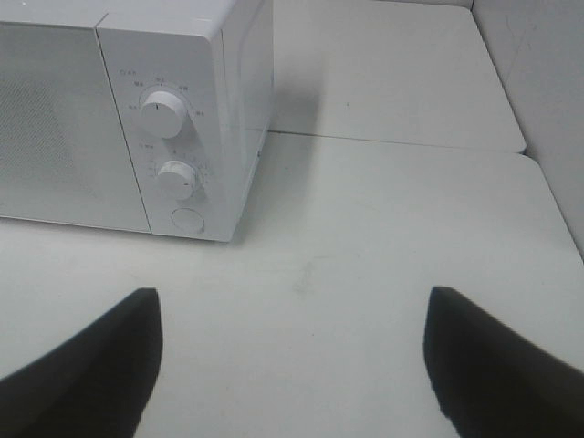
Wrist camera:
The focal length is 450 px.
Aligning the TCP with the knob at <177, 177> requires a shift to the left.
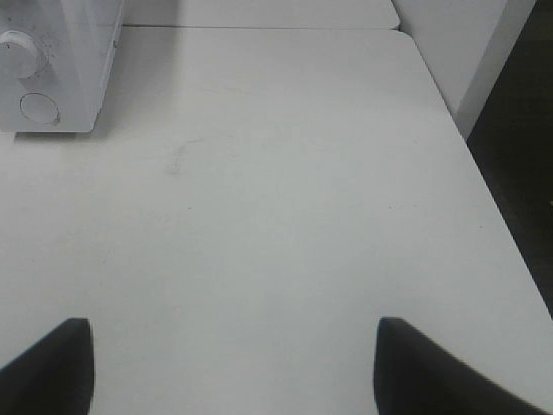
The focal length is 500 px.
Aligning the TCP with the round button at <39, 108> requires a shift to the left.
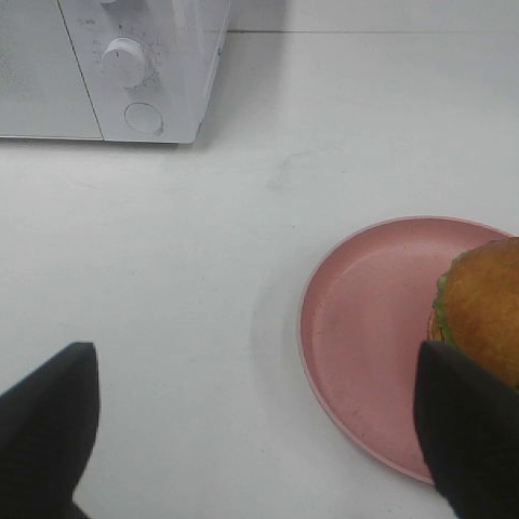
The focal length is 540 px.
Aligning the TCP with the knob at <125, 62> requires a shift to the left.
